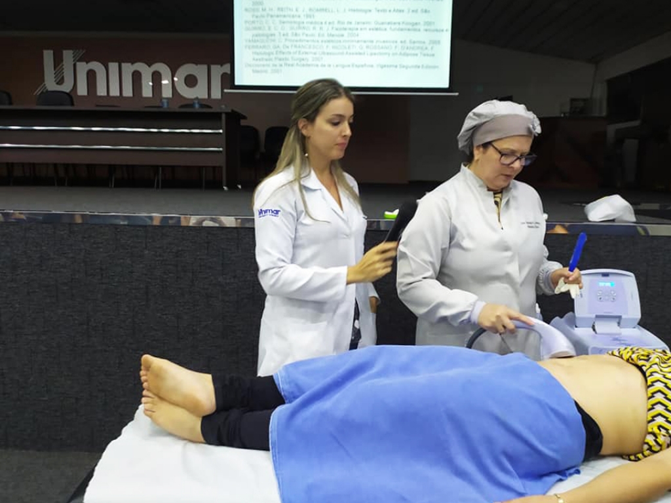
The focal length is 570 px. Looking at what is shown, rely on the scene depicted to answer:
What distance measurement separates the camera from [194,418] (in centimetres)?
121

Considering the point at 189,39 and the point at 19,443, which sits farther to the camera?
the point at 189,39

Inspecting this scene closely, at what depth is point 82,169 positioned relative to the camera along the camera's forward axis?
7.29m

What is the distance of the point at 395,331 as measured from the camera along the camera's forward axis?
2.25 metres

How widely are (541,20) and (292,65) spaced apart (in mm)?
4158

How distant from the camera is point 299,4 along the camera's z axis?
4590 mm

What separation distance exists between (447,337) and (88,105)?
7938 millimetres

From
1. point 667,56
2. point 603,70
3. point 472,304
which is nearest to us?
point 472,304

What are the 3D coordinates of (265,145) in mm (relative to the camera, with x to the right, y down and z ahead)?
(-872, -1323, 7074)

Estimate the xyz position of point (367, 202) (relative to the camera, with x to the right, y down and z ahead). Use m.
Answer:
(0.21, -0.31, 3.63)

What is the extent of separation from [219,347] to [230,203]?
4.31 feet

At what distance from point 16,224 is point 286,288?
129 cm

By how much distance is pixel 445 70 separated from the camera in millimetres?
4648

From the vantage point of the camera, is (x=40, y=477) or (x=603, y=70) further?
(x=603, y=70)

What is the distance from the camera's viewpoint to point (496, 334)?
5.17 feet

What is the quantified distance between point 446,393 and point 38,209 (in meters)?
1.92

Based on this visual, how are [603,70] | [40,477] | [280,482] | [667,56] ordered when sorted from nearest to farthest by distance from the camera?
[280,482] → [40,477] → [667,56] → [603,70]

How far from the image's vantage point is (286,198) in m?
1.53

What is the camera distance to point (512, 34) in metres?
8.02

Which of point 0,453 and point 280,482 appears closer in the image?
point 280,482

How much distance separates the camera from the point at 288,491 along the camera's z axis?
103cm

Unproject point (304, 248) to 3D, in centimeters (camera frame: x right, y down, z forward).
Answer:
(-9, -1, 159)

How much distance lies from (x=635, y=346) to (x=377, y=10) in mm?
3756
